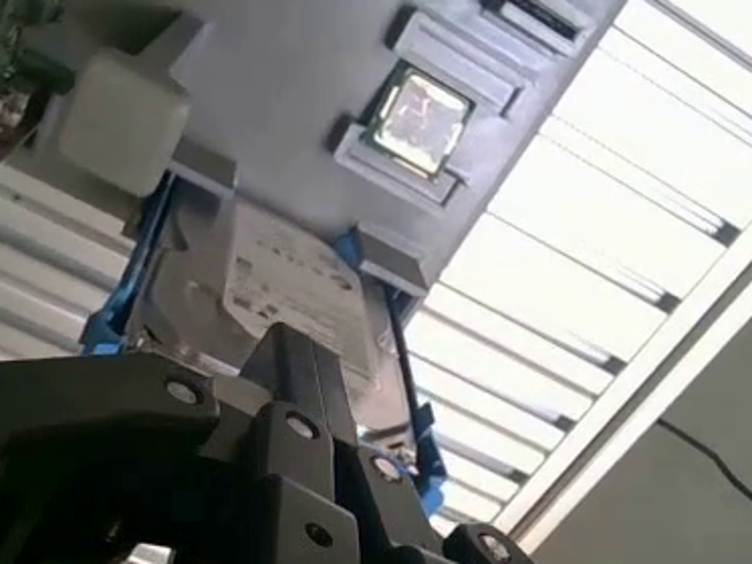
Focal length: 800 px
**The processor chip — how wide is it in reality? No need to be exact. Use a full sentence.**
A grasp on the processor chip requires a jaw opening of about 36 millimetres.

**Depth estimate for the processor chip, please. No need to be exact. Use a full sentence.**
The camera sees the processor chip at a depth of 327 millimetres.

